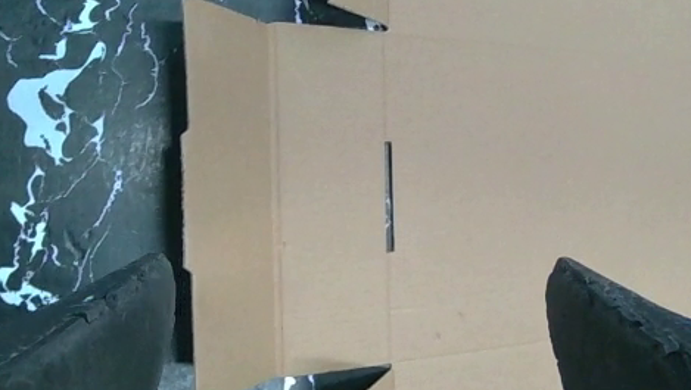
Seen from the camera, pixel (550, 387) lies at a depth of 38.3 centimeters.
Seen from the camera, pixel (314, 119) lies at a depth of 33.0 centimeters.
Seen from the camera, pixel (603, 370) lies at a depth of 11.3 centimeters.
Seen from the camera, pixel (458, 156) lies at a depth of 36.2 centimeters.
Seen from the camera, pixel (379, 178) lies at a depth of 34.3 centimeters.
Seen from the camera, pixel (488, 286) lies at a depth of 36.8 centimeters.
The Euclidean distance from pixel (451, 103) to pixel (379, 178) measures 6.3 centimeters.
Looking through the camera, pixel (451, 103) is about 36.1 centimeters away.
